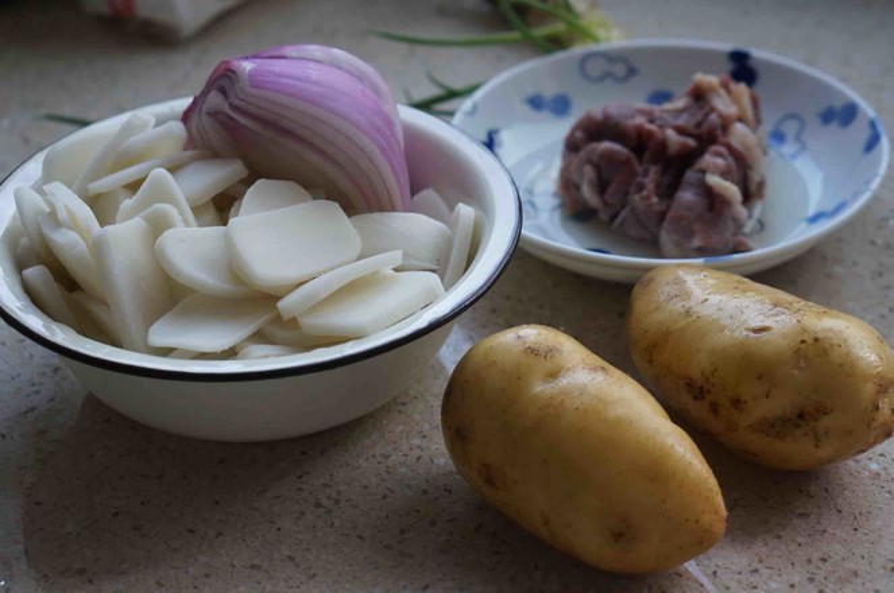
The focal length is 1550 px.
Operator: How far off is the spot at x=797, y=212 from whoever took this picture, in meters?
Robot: That's 0.700 meters.
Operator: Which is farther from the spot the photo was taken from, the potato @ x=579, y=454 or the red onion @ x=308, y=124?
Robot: It would be the red onion.
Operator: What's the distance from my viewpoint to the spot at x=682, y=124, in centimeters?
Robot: It's about 68.4 centimeters away.
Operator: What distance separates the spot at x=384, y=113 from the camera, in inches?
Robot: Its depth is about 23.2 inches.
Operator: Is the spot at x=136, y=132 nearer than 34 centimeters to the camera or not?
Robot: no
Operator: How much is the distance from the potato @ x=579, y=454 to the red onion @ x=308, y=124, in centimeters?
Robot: About 16.8 centimeters apart.
